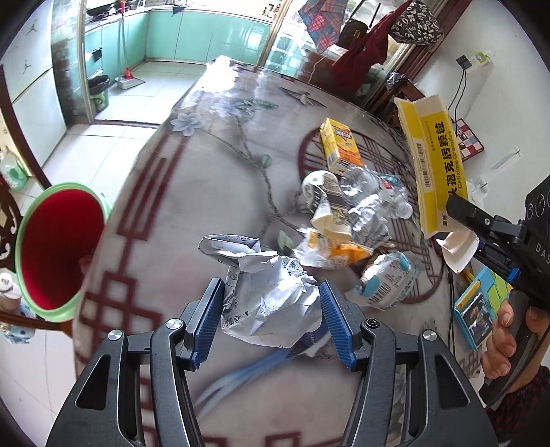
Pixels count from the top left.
Question: Distance from camera to the point at column 333, row 81 minus distance to the point at column 256, row 303: what is it? Reply in plain English.
Answer: Looks like 814 mm.

Question: How far from the camera would you say the point at column 281, row 273 is? Reply in plain English.
Answer: Maybe 111 mm.

Question: How far away does the point at column 265, row 211 sit from the point where this was shot? Reply in plain English.
Answer: Somewhere near 269 mm.

Question: How far is the point at column 354, row 99 from where the picture was taken? Reply in plain English.
Answer: 1036 mm.

Question: Estimate the distance that separates the point at column 265, row 211 and the point at column 354, row 99. Reply in plain English.
Answer: roughly 1182 mm

